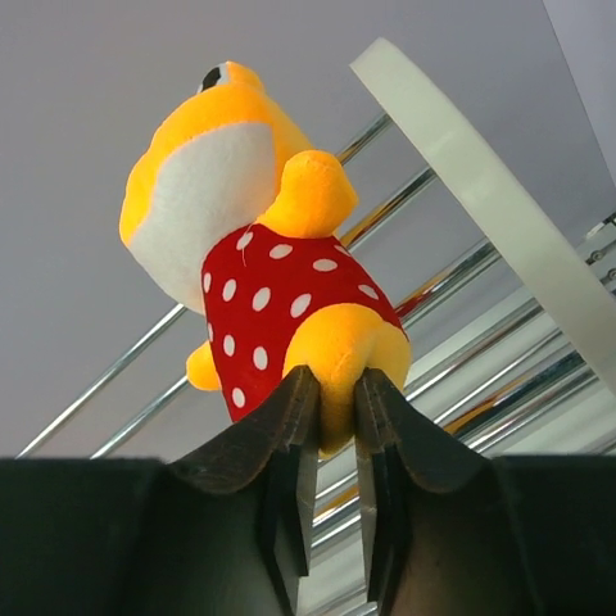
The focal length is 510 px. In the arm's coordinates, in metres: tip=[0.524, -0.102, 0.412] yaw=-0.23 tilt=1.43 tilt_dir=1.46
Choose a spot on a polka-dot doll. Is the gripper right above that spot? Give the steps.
Polka-dot doll: at (234, 208)
Going straight down, the gripper lands at: (328, 369)
Offset right in the image ≈ -0.039 m
Offset up in the image ≈ 0.074 m
Image right, in the arm's axes = (cos(yaw), sin(yaw)) = (cos(-0.23), sin(-0.23)) = (0.974, -0.228)
Image up, in the arm's axes = (-sin(yaw), cos(yaw)) = (0.228, 0.974)
Move = offset right × image right + offset up × image up = -0.039 × (0.974, -0.228) + 0.074 × (0.228, 0.974) = (-0.021, 0.081) m
Target = tip + move = (0.524, -0.102) + (-0.021, 0.081) = (0.503, -0.021) m
Length of the move = √((-0.021)² + 0.081²) = 0.084 m
Lined up (within 0.02 m)? 0.084 ≥ 0.02, so no
